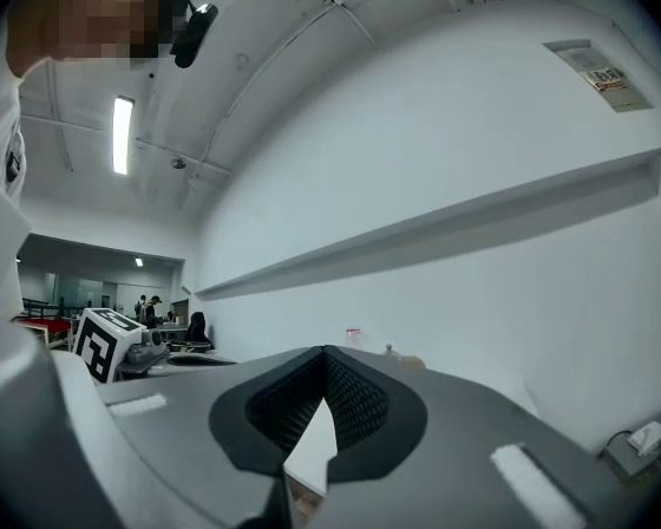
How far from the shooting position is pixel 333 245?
2.941 ft

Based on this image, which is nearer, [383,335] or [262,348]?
[383,335]

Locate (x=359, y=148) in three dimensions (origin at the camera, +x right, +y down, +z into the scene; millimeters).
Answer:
(156, -619, 840)

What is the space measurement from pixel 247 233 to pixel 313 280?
2.691 feet

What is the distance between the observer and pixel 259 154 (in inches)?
64.88

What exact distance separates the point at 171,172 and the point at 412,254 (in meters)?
3.54

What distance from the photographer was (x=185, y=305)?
3.14 meters

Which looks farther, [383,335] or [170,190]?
[170,190]

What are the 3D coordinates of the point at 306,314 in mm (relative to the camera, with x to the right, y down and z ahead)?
(-159, 331, 1140)

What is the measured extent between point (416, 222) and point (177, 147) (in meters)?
2.89

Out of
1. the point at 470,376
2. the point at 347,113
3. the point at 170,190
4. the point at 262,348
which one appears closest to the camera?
the point at 470,376

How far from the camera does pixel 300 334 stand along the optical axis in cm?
115.1

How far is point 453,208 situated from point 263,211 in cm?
129.1

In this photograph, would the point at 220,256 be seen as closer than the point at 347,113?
No

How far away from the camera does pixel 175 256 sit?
8.863ft

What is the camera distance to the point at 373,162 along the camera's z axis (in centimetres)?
77.7

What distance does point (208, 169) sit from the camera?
2.06 meters

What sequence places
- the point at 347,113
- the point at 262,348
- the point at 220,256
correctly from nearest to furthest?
the point at 347,113
the point at 262,348
the point at 220,256

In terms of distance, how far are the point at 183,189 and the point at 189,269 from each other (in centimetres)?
150.0

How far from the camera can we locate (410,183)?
0.66 m

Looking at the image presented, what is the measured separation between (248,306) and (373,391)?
71.81 inches

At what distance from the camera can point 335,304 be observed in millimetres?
1007

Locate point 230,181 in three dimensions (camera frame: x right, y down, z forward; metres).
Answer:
(-1.362, -1.137, 2.105)
